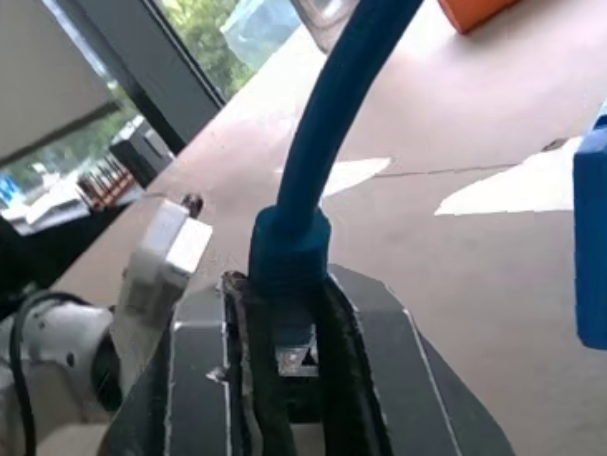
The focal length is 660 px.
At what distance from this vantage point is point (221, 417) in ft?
0.207

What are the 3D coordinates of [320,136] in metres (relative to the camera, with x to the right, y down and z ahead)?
(0.002, -0.011, 0.079)

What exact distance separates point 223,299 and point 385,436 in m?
0.029

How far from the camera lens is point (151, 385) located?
2.67 inches

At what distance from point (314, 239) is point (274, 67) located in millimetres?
691

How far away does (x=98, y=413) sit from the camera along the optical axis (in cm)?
31.6

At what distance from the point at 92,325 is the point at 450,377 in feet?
0.879

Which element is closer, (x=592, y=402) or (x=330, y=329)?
(x=330, y=329)

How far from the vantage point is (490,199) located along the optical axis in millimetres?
360

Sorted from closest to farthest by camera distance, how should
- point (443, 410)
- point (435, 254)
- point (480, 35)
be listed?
point (443, 410) → point (435, 254) → point (480, 35)

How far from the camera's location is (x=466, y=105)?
1.507 ft

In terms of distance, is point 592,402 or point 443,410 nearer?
point 443,410

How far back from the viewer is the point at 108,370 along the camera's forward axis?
30.6 centimetres

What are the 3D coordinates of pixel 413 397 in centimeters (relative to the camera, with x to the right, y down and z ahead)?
(1.1, 1.7, 6.9)

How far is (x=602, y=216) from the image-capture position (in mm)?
205

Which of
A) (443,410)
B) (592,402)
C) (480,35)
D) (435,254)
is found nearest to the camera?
(443,410)

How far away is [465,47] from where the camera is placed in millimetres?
540

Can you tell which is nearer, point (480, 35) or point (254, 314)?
point (254, 314)

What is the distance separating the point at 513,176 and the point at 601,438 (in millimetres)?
170

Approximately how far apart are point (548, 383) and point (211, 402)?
0.696 feet

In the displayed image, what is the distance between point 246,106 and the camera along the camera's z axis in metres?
0.704

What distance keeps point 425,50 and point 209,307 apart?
1.742 feet

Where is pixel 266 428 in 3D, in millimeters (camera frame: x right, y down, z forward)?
(-4, 20, 66)
